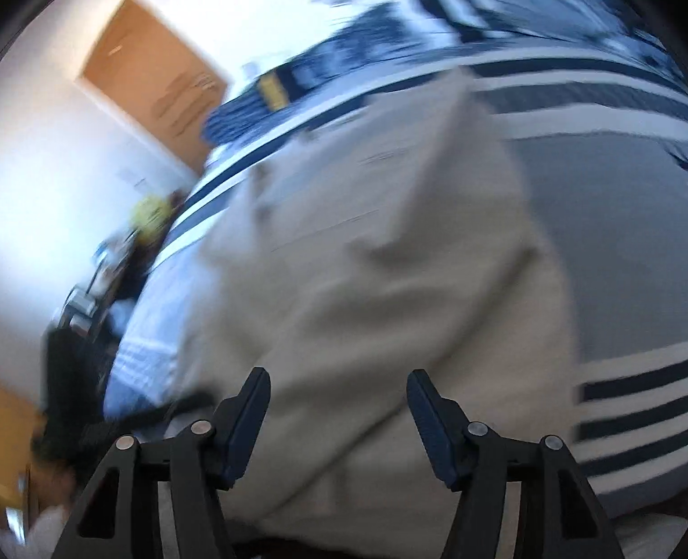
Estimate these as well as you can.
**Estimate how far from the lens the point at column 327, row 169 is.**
Roughly 355 millimetres.

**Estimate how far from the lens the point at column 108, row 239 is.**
Roughly 1440 millimetres.

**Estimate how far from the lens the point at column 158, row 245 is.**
Roughly 1425 millimetres.

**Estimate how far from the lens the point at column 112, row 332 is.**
Roughly 1078 millimetres.

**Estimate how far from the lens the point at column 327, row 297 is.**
Roughly 208 millimetres.

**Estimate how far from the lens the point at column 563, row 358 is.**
Roughly 125 millimetres.

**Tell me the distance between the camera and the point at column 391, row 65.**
Roughly 574 millimetres.

